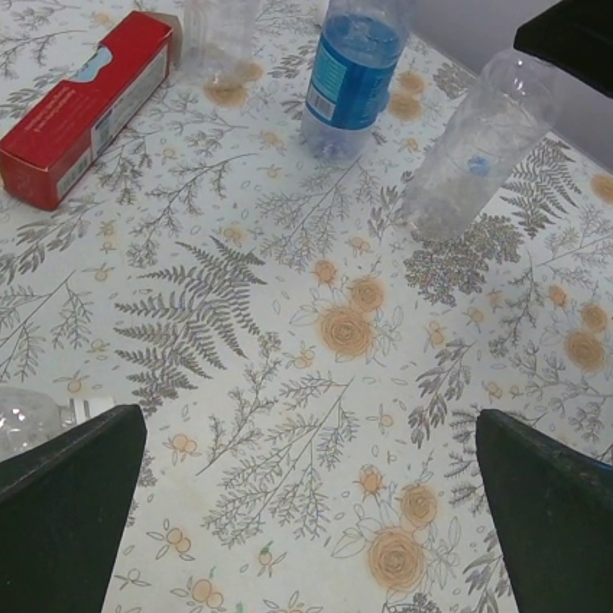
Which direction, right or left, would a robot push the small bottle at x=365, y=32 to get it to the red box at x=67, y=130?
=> left
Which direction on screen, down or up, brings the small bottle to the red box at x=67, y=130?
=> down
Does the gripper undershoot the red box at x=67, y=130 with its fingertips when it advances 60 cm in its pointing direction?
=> Nope.
